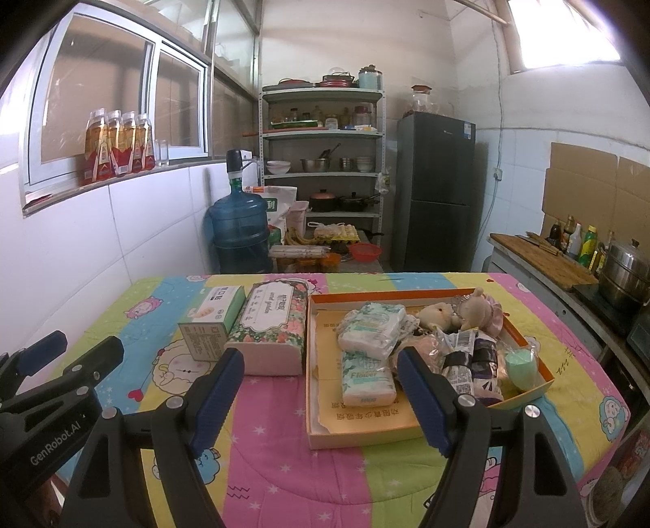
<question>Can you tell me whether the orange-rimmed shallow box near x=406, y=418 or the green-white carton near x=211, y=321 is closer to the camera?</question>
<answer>The orange-rimmed shallow box.</answer>
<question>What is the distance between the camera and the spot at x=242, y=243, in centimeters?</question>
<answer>104.4 centimeters.</answer>
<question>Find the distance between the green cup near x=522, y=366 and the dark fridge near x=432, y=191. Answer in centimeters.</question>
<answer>184.0 centimeters.</answer>
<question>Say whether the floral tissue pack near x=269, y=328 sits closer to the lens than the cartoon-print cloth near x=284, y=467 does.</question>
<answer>No.</answer>
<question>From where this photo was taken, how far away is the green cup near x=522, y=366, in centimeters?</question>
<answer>21.1 centimeters.</answer>
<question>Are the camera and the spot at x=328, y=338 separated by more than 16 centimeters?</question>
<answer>Yes.</answer>
